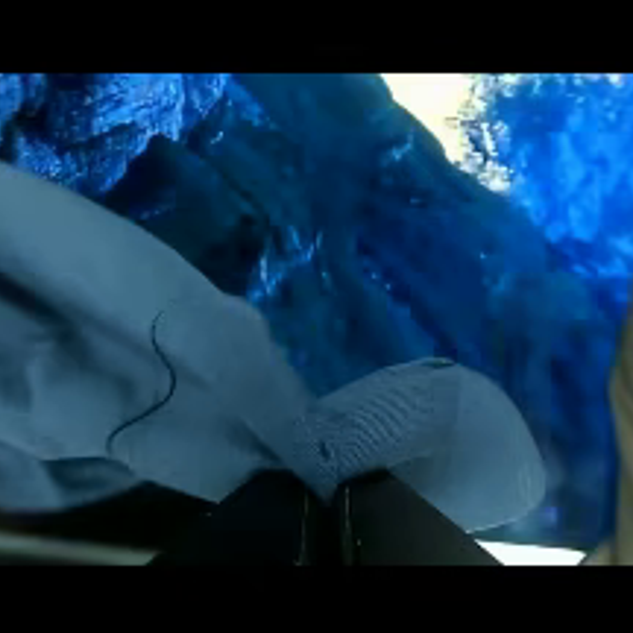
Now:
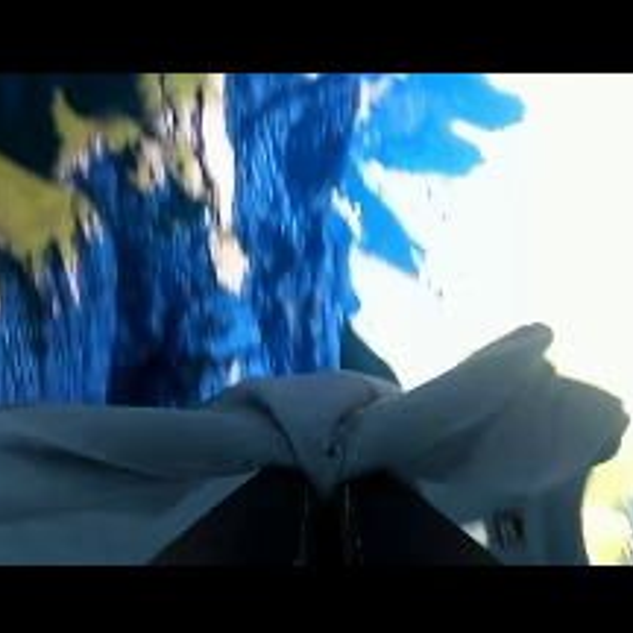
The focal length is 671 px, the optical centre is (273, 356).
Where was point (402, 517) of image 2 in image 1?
on the gripper
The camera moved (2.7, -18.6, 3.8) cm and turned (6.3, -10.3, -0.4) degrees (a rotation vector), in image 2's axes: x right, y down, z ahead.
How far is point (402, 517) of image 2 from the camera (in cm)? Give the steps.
Match in image 1: it moves with the camera, so can't triangulate
Depth by eye ≈ 11.8 cm
